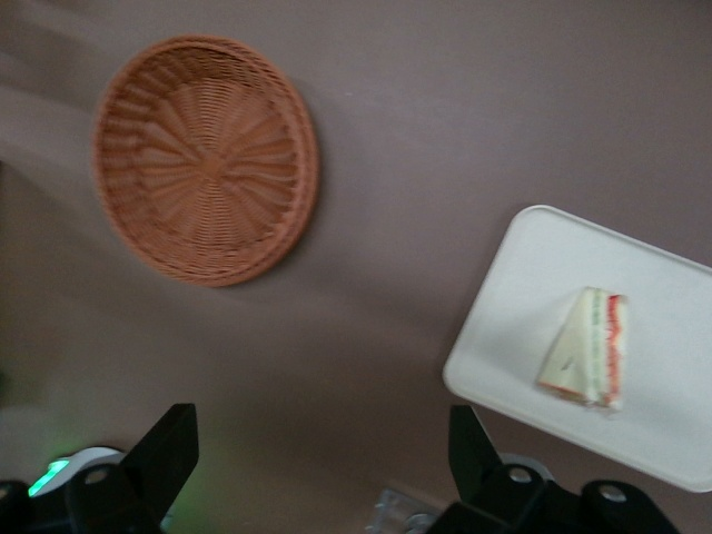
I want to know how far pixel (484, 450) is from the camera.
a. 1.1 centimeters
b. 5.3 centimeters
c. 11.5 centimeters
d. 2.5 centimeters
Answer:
c. 11.5 centimeters
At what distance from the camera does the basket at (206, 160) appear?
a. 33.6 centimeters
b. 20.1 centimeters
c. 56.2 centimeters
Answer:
c. 56.2 centimeters
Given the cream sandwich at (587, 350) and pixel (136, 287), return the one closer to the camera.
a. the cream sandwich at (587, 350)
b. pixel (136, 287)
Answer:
a. the cream sandwich at (587, 350)
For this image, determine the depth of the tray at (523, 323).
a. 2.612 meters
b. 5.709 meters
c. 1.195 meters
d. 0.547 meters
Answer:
d. 0.547 meters
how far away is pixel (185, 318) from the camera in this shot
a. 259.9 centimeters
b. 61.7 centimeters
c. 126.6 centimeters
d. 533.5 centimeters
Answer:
b. 61.7 centimeters
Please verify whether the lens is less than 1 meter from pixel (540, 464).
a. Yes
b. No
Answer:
a. Yes
